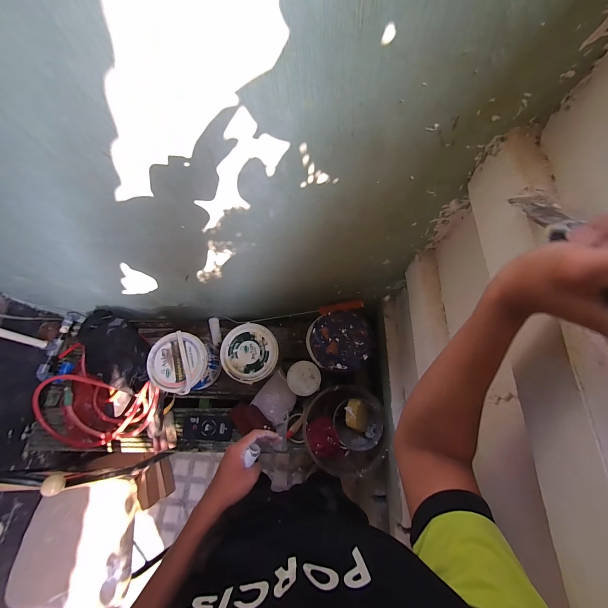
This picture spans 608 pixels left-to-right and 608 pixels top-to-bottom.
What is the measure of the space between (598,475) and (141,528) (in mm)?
1540

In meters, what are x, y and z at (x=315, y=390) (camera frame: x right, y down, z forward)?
(0.036, 0.271, 0.885)

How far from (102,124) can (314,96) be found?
0.848ft

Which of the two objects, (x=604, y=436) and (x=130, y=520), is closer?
(x=604, y=436)

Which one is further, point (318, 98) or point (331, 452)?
point (331, 452)

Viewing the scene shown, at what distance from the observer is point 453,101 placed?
1.030 ft

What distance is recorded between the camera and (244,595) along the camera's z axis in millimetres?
314

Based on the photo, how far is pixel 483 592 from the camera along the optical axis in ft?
0.758

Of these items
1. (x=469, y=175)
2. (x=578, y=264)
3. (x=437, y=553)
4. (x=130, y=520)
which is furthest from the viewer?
(x=130, y=520)

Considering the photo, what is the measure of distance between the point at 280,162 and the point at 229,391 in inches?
33.51

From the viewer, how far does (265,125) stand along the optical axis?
0.348 meters

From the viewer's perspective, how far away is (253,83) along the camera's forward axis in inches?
11.96

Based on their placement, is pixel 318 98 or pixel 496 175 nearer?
pixel 318 98

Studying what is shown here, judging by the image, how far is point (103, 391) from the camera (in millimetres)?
1002

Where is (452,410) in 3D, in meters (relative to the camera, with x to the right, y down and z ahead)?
(0.162, 0.117, 0.309)

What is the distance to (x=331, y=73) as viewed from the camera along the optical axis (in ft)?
0.959

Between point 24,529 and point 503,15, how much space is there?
1616 mm

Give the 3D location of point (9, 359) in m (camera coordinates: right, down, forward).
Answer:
(-0.922, 0.174, 0.889)

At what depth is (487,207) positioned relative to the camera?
14.64 inches

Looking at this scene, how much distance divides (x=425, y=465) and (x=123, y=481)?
1058 millimetres

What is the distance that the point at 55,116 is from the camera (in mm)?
335

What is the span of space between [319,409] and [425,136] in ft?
2.746

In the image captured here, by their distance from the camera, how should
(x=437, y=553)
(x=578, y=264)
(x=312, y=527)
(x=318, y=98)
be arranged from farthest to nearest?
(x=312, y=527) → (x=318, y=98) → (x=437, y=553) → (x=578, y=264)
